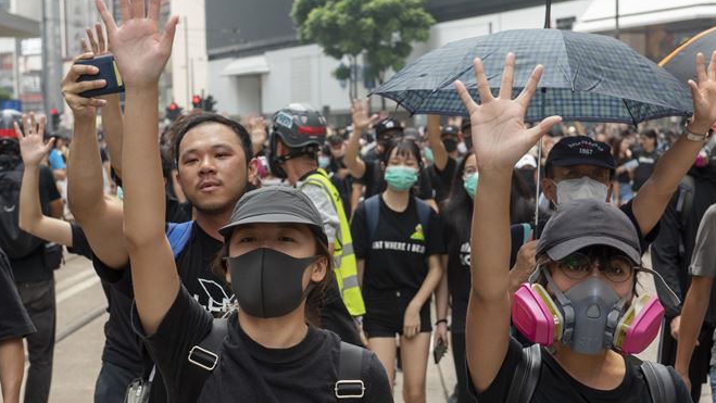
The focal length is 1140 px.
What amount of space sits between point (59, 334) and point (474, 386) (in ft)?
30.0

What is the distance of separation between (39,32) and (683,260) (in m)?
46.0

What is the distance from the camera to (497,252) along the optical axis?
2713mm

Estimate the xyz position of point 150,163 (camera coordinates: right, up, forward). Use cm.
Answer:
(-48, 9, 266)

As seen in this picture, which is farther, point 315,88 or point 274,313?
point 315,88

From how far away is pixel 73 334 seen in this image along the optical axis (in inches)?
451

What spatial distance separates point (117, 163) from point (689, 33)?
141 ft

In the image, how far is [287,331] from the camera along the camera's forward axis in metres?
2.71

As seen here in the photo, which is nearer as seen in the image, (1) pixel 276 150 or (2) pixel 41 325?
(1) pixel 276 150

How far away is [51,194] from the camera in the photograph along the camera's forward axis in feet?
25.5

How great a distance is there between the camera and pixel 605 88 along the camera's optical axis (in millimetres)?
4106

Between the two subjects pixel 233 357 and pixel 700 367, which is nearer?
pixel 233 357

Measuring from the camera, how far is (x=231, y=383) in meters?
2.63

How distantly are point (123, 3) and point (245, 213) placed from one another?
58 centimetres

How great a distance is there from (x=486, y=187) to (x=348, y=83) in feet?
233

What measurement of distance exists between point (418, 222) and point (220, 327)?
4195mm

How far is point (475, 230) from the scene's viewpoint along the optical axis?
2722 millimetres

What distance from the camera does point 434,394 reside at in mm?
8747

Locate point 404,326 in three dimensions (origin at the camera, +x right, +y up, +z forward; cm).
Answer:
(27, -72, 661)

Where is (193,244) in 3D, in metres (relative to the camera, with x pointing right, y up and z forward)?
(-0.53, -0.14, 3.74)

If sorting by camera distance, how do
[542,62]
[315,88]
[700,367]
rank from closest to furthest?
[542,62] → [700,367] → [315,88]

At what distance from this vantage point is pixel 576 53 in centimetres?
422

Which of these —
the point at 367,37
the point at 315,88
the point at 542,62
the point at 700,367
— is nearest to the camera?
the point at 542,62
